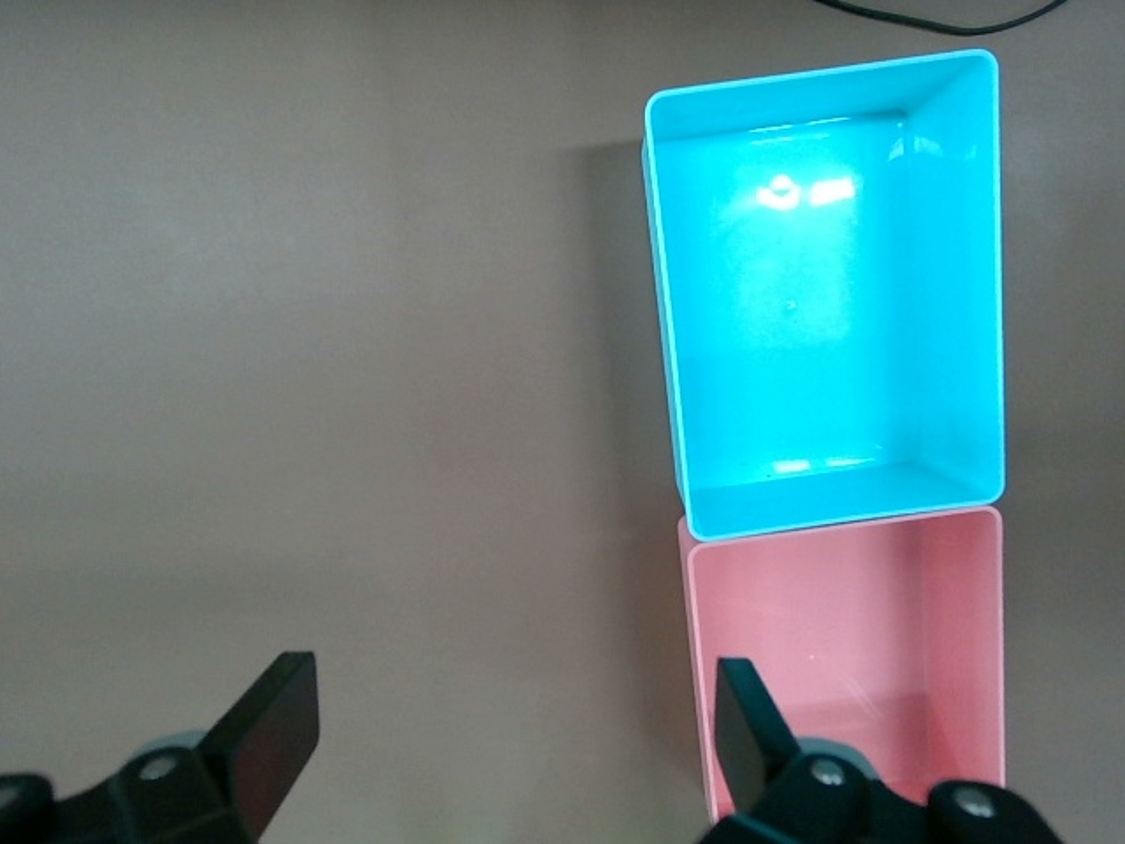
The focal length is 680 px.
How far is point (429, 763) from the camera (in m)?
0.65
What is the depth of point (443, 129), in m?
0.55
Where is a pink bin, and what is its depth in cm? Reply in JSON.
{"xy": [869, 623], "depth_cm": 63.1}
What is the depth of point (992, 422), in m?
0.50
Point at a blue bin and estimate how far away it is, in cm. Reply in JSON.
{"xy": [827, 201], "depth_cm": 56.7}
